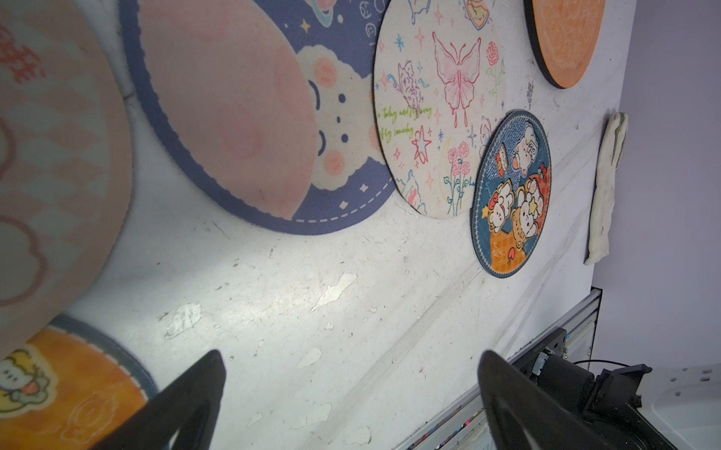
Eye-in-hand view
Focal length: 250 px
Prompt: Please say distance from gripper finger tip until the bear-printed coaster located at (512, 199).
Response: 10.9 inches

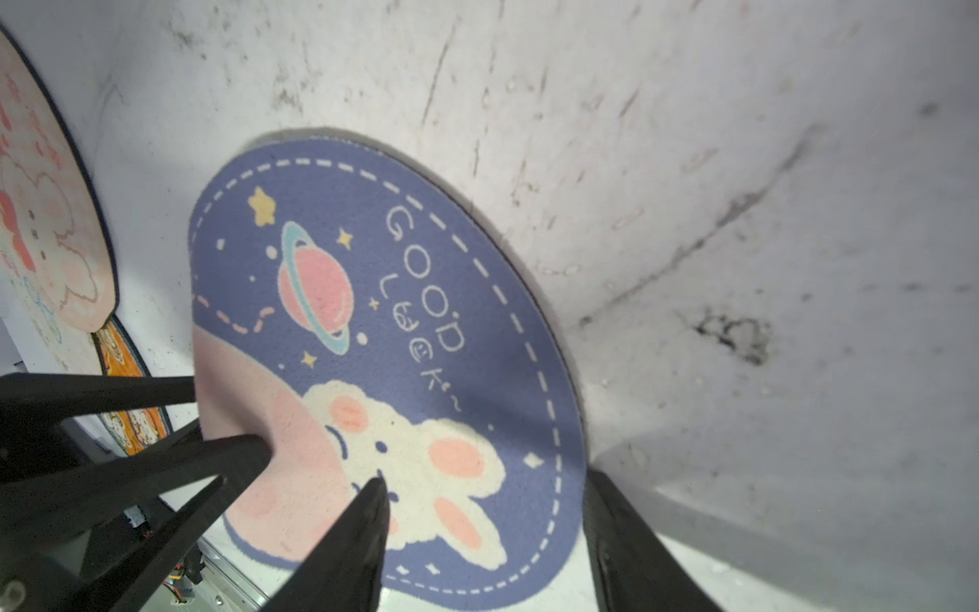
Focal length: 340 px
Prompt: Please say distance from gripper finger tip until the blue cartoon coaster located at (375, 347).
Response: 2.1 inches

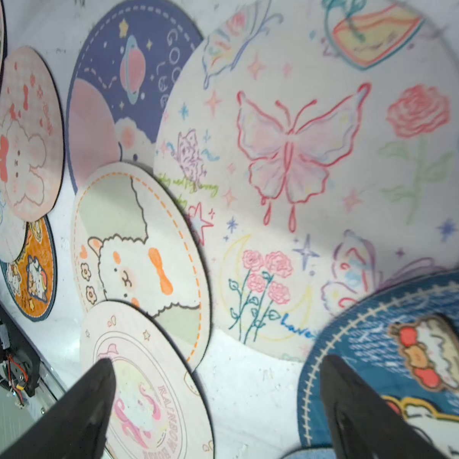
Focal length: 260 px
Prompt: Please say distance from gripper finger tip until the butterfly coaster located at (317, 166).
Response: 4.0 inches

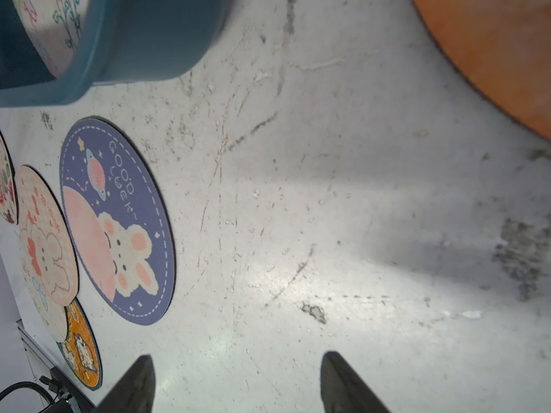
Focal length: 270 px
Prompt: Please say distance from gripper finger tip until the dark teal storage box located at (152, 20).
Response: 4.6 inches

